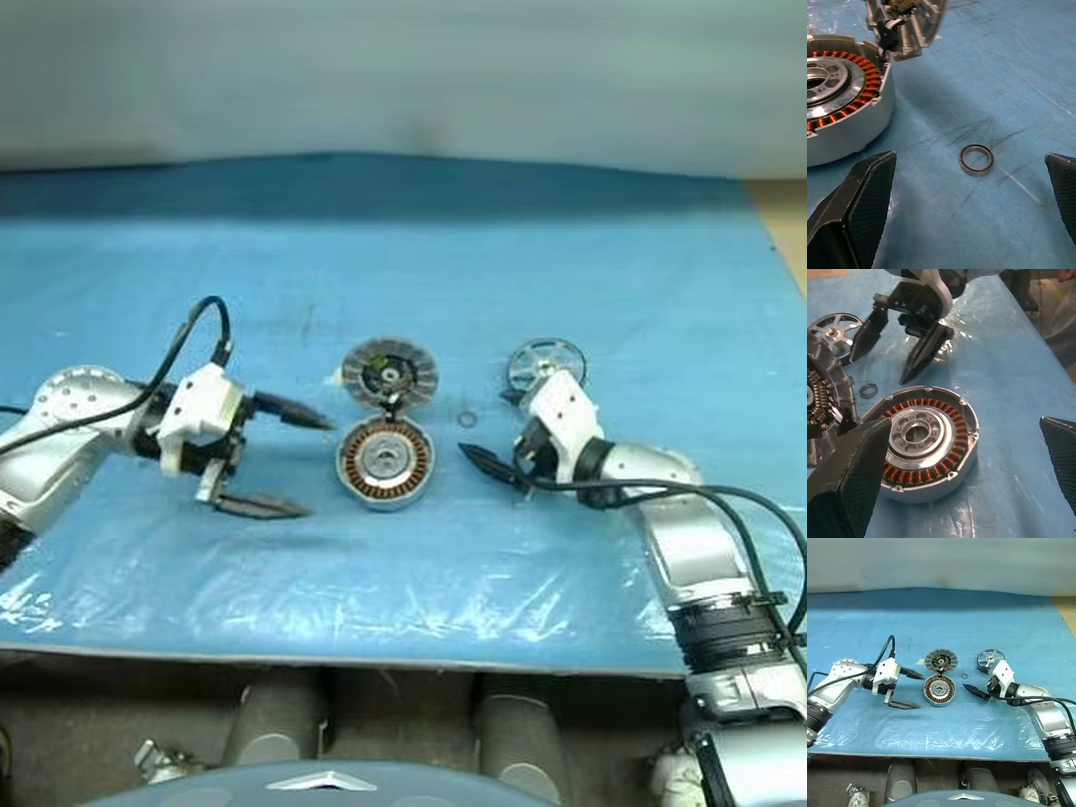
<question>Compare the depth of point (935, 12) and point (873, 8). Which is farther?</question>
<answer>Point (873, 8)</answer>
<question>i need the depth for point (905, 179)</question>
<answer>~4.9 in</answer>
<question>How far does point (1072, 76) lie from the point of view of this shot?</question>
<answer>~7.6 in</answer>
<question>Is point (886, 90) out past 2 in from the camera? (yes/no)</question>
<answer>Yes</answer>
<question>Where along the depth axis is point (972, 38), counting from the camera?</question>
<answer>~9.2 in</answer>
<question>How far away does point (884, 48) sit from the point where this was shot?</question>
<answer>~5.4 in</answer>
